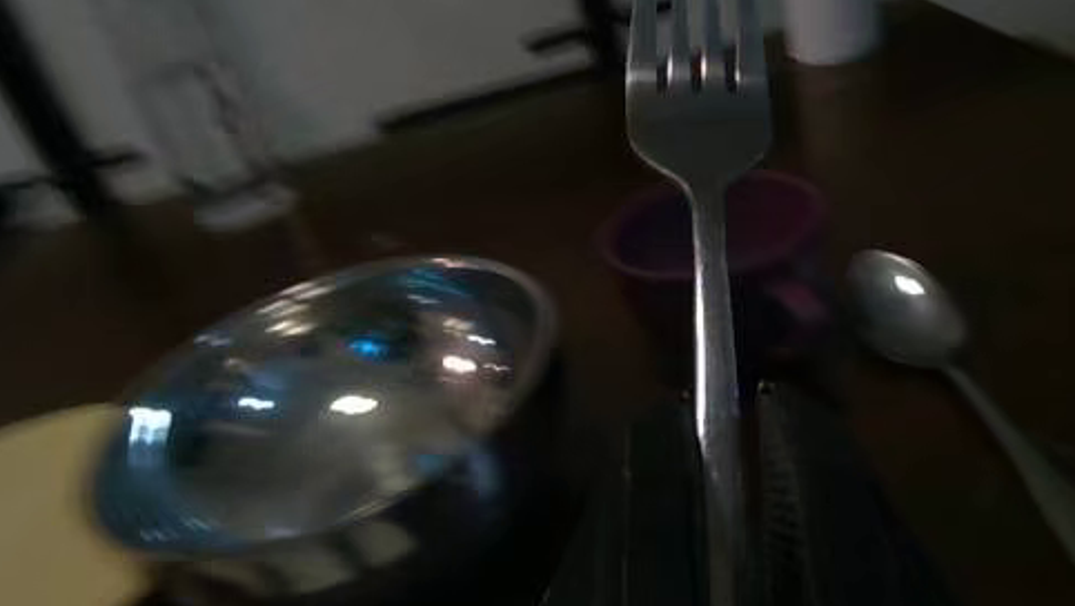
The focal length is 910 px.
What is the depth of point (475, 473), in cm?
26.8
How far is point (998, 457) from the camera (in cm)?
30.9
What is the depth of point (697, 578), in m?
0.074
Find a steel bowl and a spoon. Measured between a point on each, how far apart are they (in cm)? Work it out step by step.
Steel bowl: pixel (341, 440), depth ≈ 34.6 cm
Spoon: pixel (911, 321), depth ≈ 36.0 cm
Difference across the image ≈ 22.7 cm
Depth difference = 36.0 − 34.6 = 1.4 cm
Distance = √(difference across the image² + depth difference²) = √(22.7² + 1.4²) = 22.7 cm
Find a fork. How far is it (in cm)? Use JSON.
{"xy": [697, 116], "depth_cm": 14.2}
